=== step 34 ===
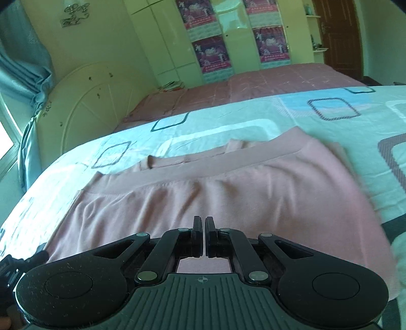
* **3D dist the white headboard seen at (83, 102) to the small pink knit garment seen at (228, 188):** 1.3 metres
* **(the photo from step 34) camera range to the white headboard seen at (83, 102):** 1.1 metres
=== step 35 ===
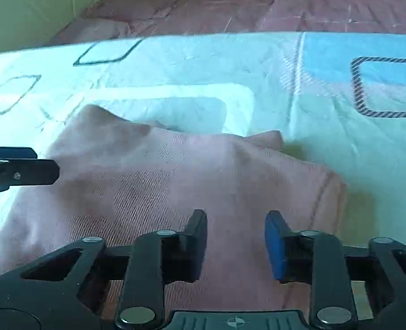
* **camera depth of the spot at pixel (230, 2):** 1.3 metres
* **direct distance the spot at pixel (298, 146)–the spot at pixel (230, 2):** 1.3 metres
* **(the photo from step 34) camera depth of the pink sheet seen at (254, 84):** 1.3 metres
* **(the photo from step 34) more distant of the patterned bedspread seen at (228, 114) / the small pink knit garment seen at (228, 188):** the patterned bedspread
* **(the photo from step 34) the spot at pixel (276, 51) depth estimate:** 1.8 metres
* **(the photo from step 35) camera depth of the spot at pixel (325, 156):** 0.3 metres
